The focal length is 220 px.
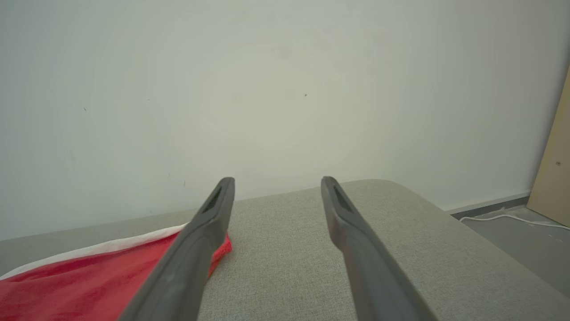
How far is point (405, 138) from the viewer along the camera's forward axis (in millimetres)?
671

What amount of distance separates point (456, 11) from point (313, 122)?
0.501 meters

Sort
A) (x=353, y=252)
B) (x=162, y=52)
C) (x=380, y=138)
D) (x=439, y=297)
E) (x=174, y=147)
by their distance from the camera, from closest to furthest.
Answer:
(x=353, y=252)
(x=439, y=297)
(x=162, y=52)
(x=174, y=147)
(x=380, y=138)

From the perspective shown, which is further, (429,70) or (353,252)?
(429,70)

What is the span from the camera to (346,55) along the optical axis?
56.8 centimetres

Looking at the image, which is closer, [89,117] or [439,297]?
[439,297]

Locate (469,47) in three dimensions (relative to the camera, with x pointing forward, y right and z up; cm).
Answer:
(61.3, 54.1, 32.5)

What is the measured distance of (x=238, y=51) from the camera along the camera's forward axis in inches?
20.89

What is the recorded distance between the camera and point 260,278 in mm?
269

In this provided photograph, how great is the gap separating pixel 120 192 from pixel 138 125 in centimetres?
20.2

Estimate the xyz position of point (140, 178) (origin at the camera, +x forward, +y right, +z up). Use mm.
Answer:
(590, -391, -52)

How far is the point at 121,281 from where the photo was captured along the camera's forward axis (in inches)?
10.19

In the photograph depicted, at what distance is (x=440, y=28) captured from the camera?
58.4 cm

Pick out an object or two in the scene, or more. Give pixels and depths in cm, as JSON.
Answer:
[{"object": "garment", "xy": [89, 281], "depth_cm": 26.0}]

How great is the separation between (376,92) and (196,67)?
1.571ft

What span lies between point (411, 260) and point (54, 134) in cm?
80.5

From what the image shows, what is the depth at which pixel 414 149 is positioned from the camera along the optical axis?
0.688 m

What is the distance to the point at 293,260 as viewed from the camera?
0.292 metres
